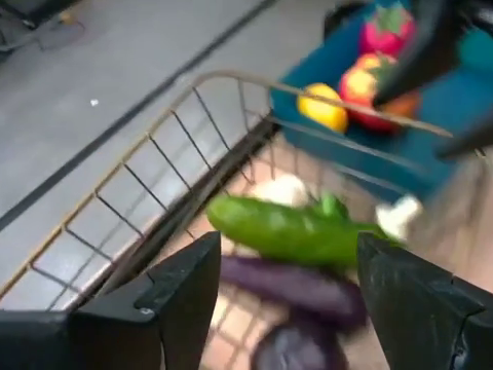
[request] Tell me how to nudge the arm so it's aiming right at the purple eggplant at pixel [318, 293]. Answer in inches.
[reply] Right by 1.2 in, down by 4.0 in.
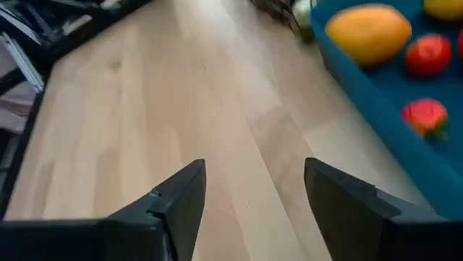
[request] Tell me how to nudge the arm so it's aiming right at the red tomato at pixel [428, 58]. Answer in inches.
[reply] Right by 6.5 in, up by 1.7 in.
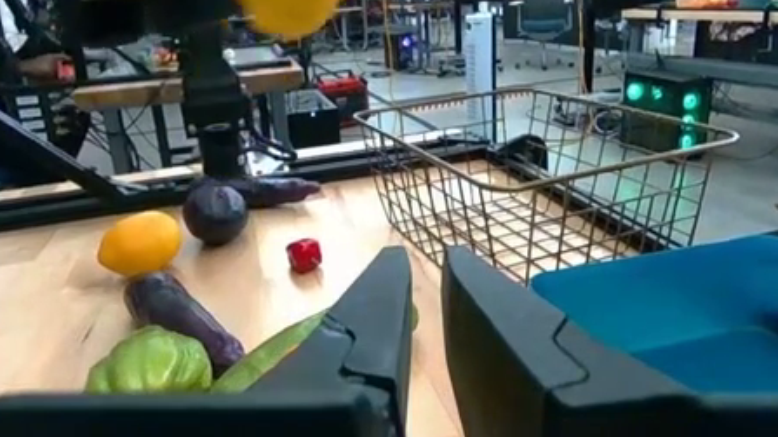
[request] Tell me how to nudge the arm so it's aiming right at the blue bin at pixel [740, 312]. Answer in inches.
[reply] Right by 9.6 in, down by 6.4 in.
